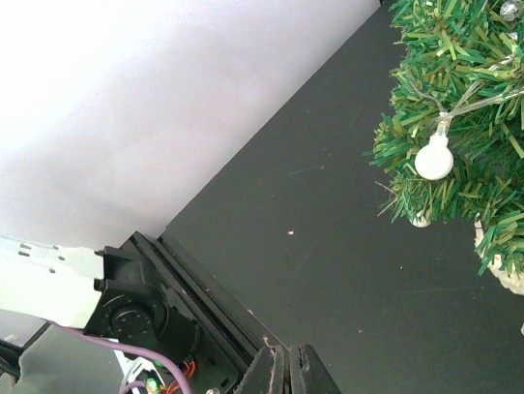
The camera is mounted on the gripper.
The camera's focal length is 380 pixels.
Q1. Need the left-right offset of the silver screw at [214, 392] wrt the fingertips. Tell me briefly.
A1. Maybe 2.8 in to the left.

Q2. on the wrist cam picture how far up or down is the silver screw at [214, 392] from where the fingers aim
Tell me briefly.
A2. Offset is 9.9 in down.

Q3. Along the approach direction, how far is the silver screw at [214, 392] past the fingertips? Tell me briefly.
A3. The silver screw at [214, 392] is 8.3 in ahead.

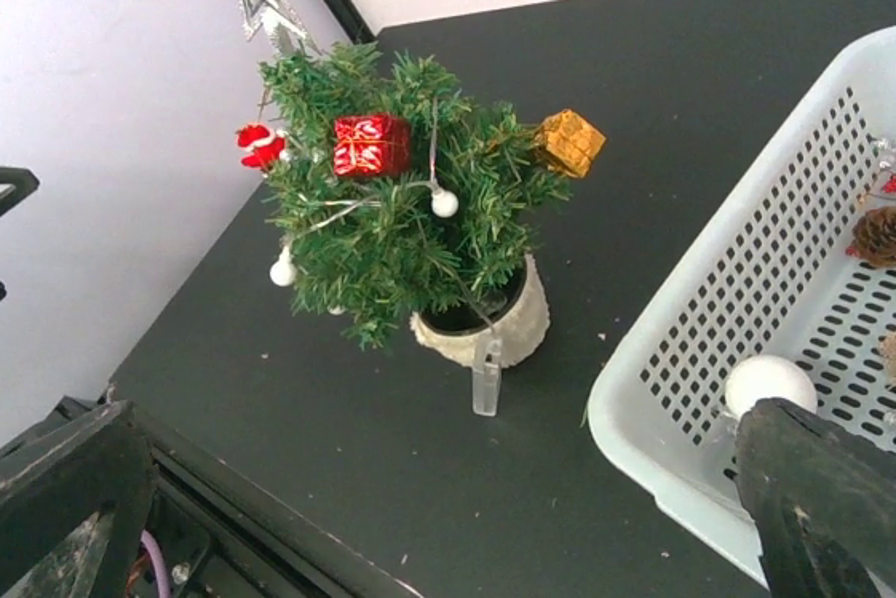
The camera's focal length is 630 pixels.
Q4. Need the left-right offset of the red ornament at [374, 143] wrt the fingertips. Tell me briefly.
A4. Maybe 1.4 in to the left.

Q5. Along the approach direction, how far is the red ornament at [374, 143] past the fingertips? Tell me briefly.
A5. The red ornament at [374, 143] is 9.7 in ahead.

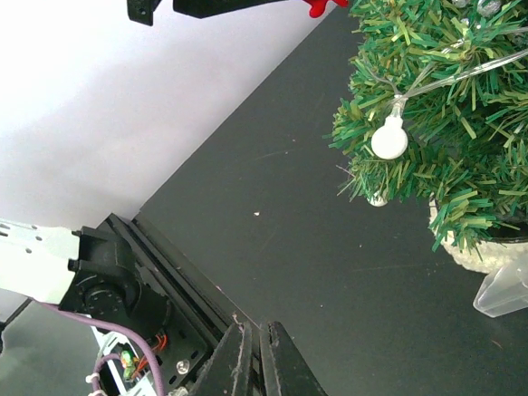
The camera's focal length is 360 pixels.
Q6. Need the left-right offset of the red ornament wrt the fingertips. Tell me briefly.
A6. Maybe 1.5 in to the right.

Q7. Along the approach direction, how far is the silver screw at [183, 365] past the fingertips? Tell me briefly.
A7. The silver screw at [183, 365] is 8.1 in ahead.

